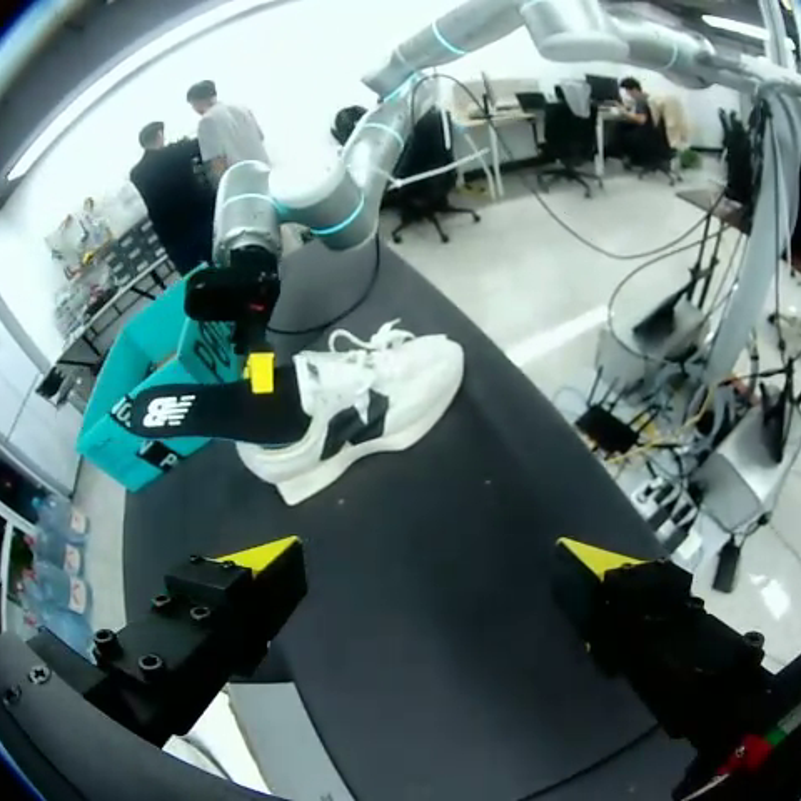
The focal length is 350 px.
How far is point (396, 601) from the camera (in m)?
0.30
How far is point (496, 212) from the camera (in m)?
2.50
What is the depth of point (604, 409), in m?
1.08
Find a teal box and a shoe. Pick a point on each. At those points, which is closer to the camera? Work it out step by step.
Teal box: pixel (191, 351), depth ≈ 42.5 cm
Shoe: pixel (376, 396), depth ≈ 37.8 cm
Depths: 37.8 < 42.5
Closer: shoe
